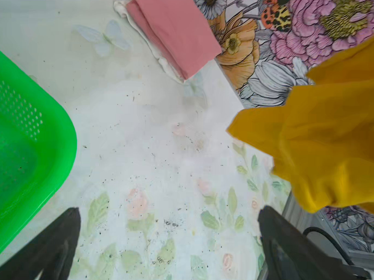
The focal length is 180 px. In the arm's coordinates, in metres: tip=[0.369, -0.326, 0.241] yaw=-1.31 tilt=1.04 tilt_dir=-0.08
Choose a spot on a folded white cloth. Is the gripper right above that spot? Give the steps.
Folded white cloth: at (161, 61)
Where the gripper would land: (89, 219)
Error right in the picture ~ 0.108 m
Error up in the picture ~ 0.326 m
Picture right, in the arm's axes = (cos(yaw), sin(yaw)) = (cos(-1.31), sin(-1.31)) = (0.258, -0.966)
Picture up, in the arm's axes = (-sin(yaw), cos(yaw)) = (0.966, 0.258)
Move = error right * picture right + error up * picture up = 0.108 * (0.258, -0.966) + 0.326 * (0.966, 0.258) = (0.343, -0.020) m
Goal = tip + move = (0.369, -0.326) + (0.343, -0.020) = (0.712, -0.346) m
Length of the move = sqrt(0.343**2 + (-0.020)**2) = 0.344 m
Lined up (within 0.02 m)? 0.344 >= 0.02, so no
